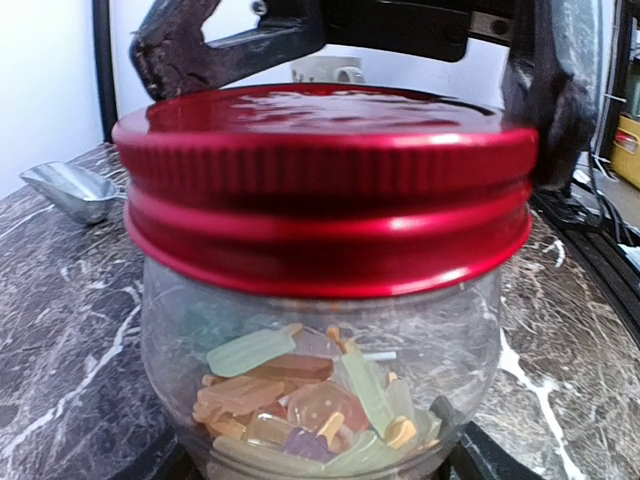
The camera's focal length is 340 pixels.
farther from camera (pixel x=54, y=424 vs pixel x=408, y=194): pixel x=54, y=424
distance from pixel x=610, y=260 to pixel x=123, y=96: 84 centimeters
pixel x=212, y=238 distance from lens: 4 centimeters
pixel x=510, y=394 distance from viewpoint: 14 centimeters
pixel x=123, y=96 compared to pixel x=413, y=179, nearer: pixel x=413, y=179
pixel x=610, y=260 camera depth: 24 centimeters
